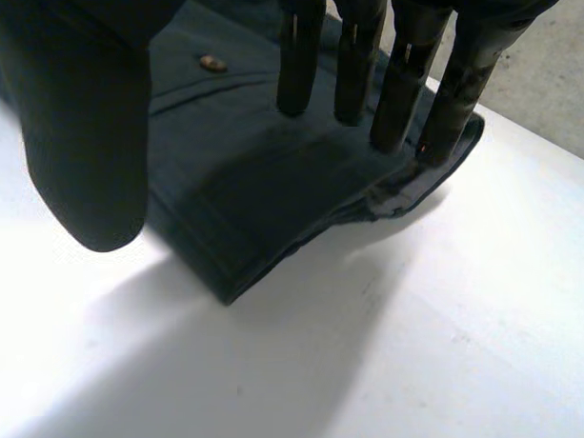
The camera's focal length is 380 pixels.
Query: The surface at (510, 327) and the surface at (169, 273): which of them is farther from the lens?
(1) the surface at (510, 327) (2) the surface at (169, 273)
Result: 1
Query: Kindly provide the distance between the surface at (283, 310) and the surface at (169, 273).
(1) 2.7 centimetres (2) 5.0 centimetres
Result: 2
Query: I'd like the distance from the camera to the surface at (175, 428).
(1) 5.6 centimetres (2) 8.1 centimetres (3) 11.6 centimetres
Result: 3
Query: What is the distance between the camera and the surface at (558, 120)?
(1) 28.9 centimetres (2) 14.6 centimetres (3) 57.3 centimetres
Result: 3
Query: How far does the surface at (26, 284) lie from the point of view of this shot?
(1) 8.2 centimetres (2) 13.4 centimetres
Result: 2
